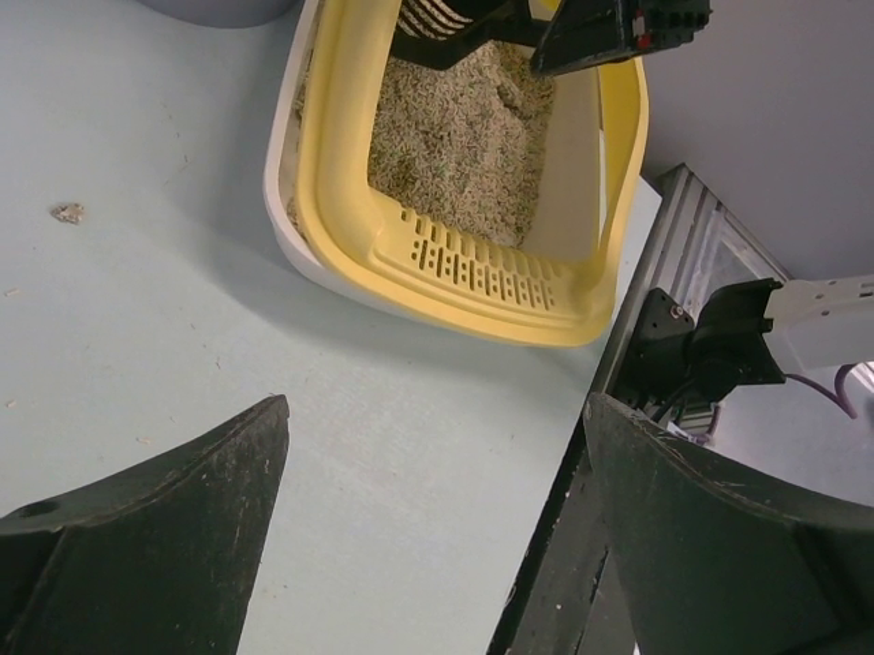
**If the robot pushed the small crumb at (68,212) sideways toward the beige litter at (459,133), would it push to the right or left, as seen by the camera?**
Right

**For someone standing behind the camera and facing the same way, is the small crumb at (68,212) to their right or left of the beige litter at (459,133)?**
Left

